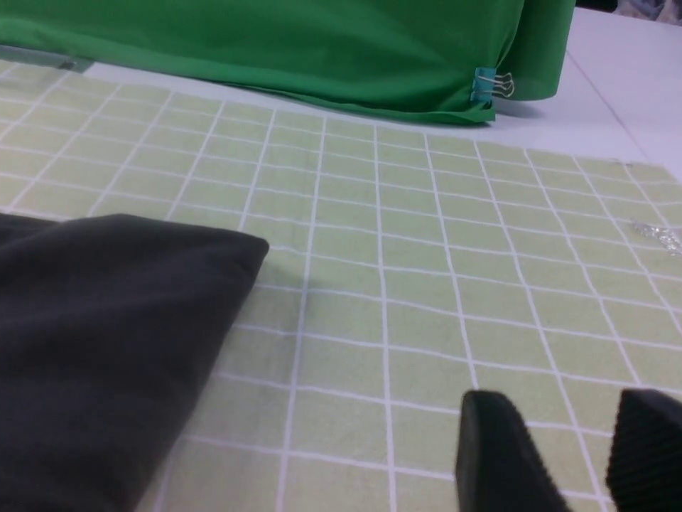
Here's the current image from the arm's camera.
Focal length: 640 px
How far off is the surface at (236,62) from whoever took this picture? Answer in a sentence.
Relative to the camera, the surface at (236,62) sits at a depth of 25.4 in.
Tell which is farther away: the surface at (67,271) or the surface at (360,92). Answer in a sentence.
Given the surface at (67,271) and the surface at (360,92), the farther one from the lens is the surface at (360,92).
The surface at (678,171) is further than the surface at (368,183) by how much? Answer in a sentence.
The offset in depth of the surface at (678,171) relative to the surface at (368,183) is 4.6 in.
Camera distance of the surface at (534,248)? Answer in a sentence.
In camera coordinates, the surface at (534,248) has a depth of 18.6 in.
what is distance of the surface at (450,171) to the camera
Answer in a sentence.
In camera coordinates, the surface at (450,171) has a depth of 22.0 in.
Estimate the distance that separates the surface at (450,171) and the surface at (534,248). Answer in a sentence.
Between the surface at (450,171) and the surface at (534,248), the distance is 4.6 in.
